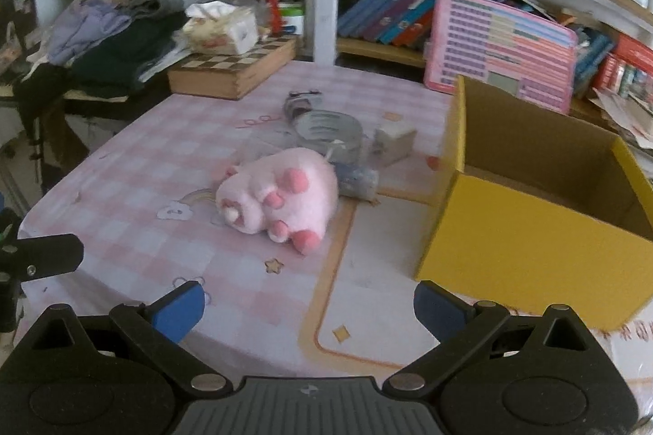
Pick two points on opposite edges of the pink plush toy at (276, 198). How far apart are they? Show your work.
Physical span ≈ 7.6 cm
Edges: (265, 229), (295, 148)
Span in pixels = sqrt((295 - 265)^2 + (229 - 148)^2) = 86 px
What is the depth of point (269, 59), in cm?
59.3
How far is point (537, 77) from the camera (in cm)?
52.9
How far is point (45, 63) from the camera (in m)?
0.57
